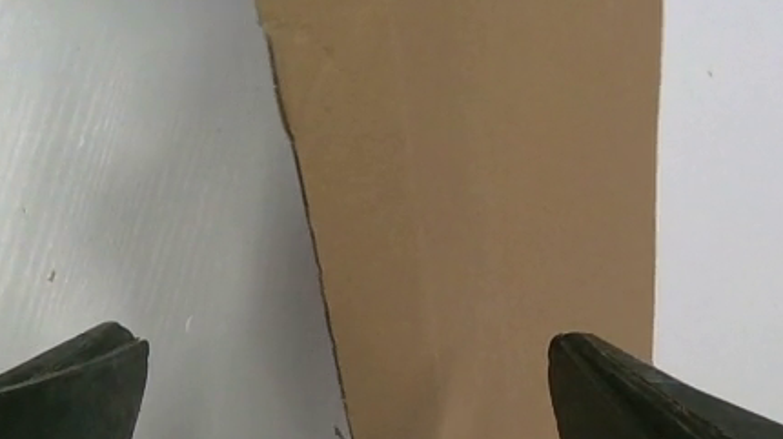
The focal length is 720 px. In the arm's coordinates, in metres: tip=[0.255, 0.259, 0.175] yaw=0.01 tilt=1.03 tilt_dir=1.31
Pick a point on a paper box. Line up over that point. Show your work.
Paper box: pixel (467, 86)
Spot straight below the gripper: (324, 343)
Error right in the image ≈ 0.031 m
Error up in the image ≈ 0.060 m
Image right, in the arm's axes = (cos(yaw), sin(yaw)) = (cos(0.01), sin(0.01)) = (1.000, 0.010)
Image up, in the arm's axes = (-sin(yaw), cos(yaw)) = (-0.010, 1.000)
Move = error right × image right + error up × image up = 0.031 × (1.000, 0.010) + 0.060 × (-0.010, 1.000) = (0.030, 0.060) m
Goal = tip + move = (0.255, 0.259) + (0.030, 0.060) = (0.285, 0.319) m
Length of the move = √(0.030² + 0.060²) = 0.067 m
Lined up before the move (within 0.02 m)? 0.067 ≥ 0.02, so no
